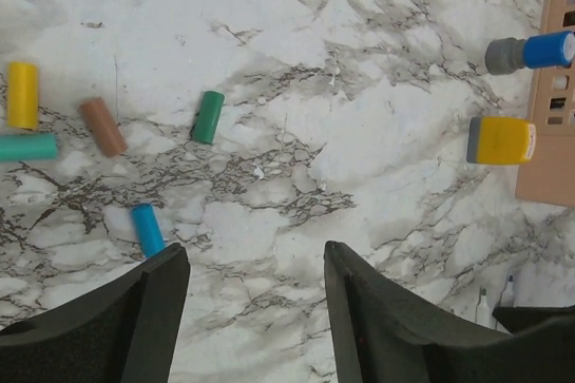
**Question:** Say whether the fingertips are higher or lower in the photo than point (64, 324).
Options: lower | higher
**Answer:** higher

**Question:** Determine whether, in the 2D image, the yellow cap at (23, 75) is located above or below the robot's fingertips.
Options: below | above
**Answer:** above

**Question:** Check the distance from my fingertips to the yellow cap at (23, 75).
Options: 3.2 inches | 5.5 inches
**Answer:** 5.5 inches

